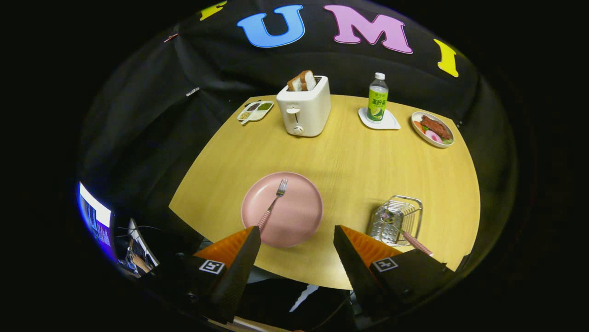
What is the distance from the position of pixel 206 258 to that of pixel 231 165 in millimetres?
446

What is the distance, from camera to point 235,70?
622 millimetres

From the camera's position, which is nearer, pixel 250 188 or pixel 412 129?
pixel 250 188

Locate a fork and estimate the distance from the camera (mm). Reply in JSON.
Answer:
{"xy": [273, 204], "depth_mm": 355}

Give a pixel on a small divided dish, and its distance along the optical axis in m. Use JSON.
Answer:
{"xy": [255, 111], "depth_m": 0.645}

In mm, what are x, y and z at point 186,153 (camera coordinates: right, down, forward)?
(-759, -146, 807)

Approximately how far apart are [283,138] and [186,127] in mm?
754

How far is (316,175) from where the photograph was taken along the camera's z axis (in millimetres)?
393

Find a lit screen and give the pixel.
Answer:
[95, 216]

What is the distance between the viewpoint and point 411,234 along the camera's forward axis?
0.245 m

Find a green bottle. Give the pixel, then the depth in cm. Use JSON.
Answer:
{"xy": [377, 97], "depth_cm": 36.6}

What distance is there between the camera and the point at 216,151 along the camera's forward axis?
0.544m

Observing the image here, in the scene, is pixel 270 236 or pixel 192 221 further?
pixel 192 221

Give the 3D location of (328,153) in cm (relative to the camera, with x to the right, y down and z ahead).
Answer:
(8.6, -6.1, 42.8)

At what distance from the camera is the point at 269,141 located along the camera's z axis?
0.507 m

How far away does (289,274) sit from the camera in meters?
0.258

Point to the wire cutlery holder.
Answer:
[396, 219]

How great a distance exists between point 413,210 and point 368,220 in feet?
0.405

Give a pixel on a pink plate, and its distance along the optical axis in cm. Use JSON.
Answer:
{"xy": [294, 219], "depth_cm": 33.0}

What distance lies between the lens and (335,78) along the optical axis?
0.570 m

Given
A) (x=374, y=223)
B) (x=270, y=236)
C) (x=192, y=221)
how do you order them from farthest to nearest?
(x=192, y=221), (x=270, y=236), (x=374, y=223)

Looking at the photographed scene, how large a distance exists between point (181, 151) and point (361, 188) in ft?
3.431

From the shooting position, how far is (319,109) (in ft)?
1.292
